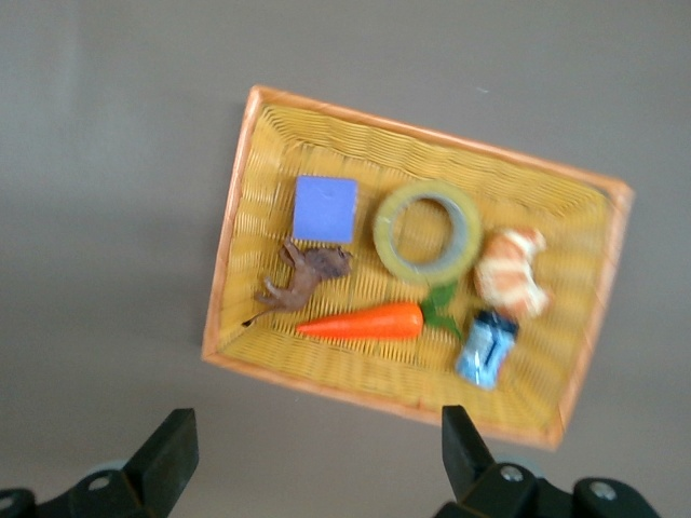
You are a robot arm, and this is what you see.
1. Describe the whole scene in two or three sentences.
A rectangular yellow basket with an orange-brown rim sits on a plain grey surface, holding a blue block, a roll of tape, a toy carrot, a brown animal figure, a croissant-like item and a small blue container with a dark cap. Two black gripper fingers reach in from the bottom edge of the picture.
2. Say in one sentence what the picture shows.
The picture shows a gripper's view from above of a shallow basket holding a handful of small, mixed objects on a grey surface.
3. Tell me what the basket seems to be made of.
It seems to be made of woven wicker or a similar woven material.
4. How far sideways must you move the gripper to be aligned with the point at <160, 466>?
4.4 centimetres left.
